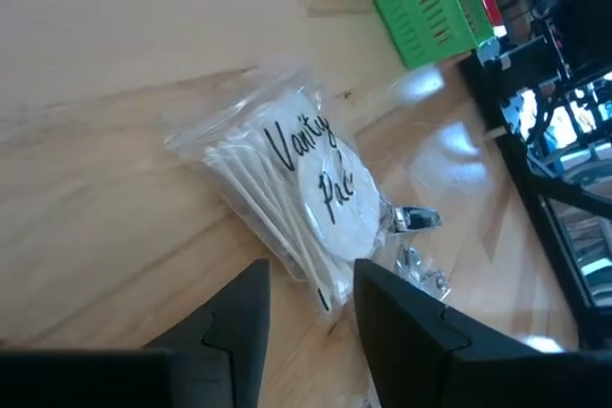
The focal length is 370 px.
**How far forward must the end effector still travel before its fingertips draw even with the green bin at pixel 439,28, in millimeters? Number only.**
219

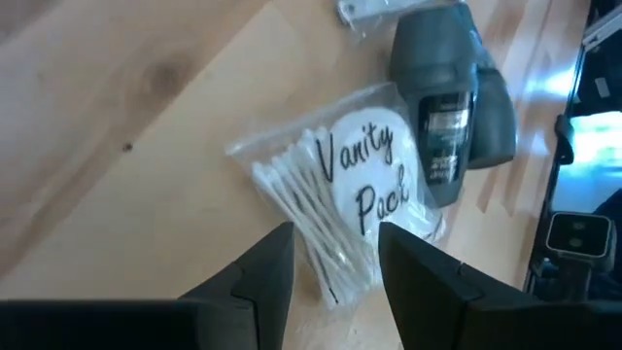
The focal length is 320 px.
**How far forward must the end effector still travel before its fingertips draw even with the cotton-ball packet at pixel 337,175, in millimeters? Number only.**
27

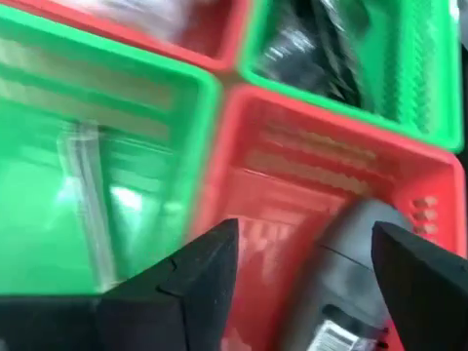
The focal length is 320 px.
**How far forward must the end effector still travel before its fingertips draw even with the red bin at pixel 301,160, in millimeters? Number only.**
59

